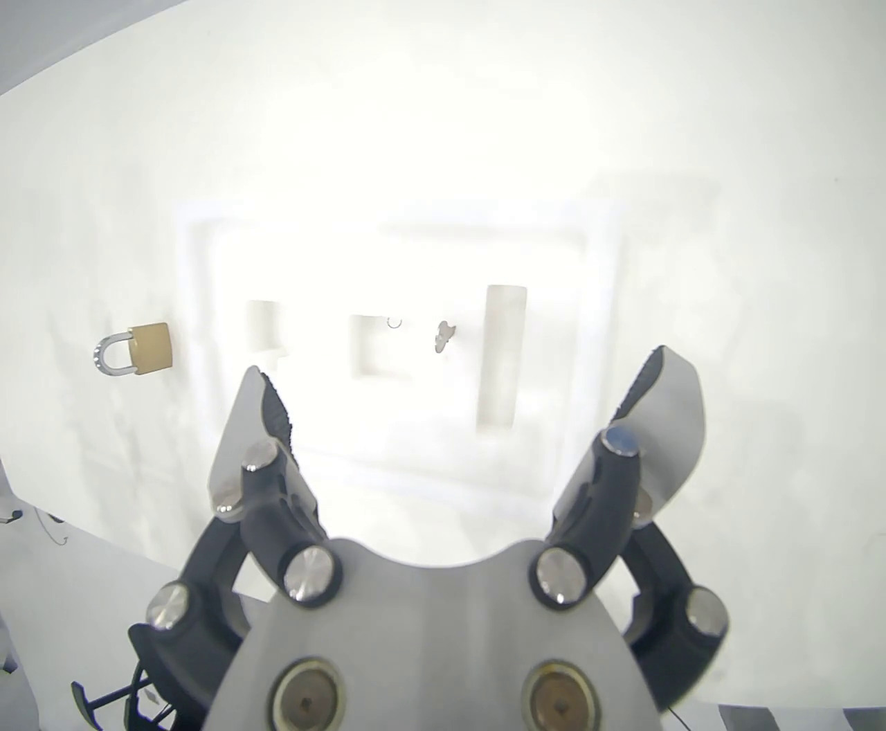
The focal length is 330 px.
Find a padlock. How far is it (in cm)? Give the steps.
Pixel: (149, 341)
Edge pixels: (128, 329), (136, 374)
Apparent size = sqrt((136 - 128)^2 + (374 - 329)^2) = 46 px
Physical size ≈ 4.1 cm
Depth = focal length * physical size / apparent size = 330 * 4.1 / 46 = 29.4 cm
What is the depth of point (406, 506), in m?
0.286
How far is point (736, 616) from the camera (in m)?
0.232
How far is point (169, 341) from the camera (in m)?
0.311
